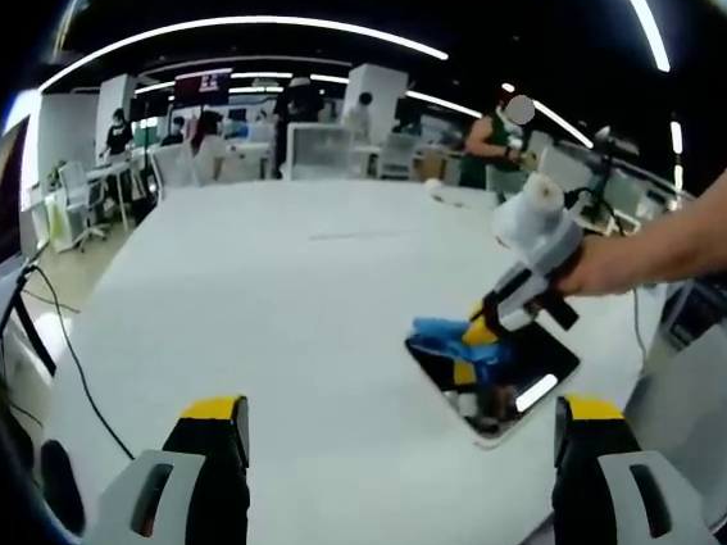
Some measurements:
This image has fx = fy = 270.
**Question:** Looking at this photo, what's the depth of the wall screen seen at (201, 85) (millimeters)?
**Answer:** Approximately 1872mm.

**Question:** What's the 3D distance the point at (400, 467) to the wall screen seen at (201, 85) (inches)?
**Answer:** About 123.1in.

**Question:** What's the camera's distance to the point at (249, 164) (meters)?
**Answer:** The camera is 2.470m from the point at (249, 164).

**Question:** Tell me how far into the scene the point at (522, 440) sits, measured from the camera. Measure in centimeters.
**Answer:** 19.6cm, roughly.

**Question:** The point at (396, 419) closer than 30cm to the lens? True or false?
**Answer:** true

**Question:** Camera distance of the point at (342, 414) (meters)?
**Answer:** It's about 0.225m away.

